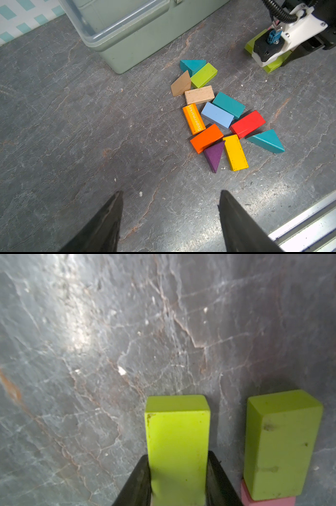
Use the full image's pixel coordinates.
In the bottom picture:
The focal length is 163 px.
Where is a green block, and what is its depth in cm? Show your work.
Position in the image: (177, 428)
Edges: (148, 453), (208, 451)
Size in the image = √((208 − 148)² + (453 − 451)²) = 60 px
Real size ≈ 3.0 cm
Depth = focal length × real size / size in the image = 163 × 3.0 / 60 = 8.2 cm
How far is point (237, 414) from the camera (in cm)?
9.2
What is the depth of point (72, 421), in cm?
9.0
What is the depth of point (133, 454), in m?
0.101
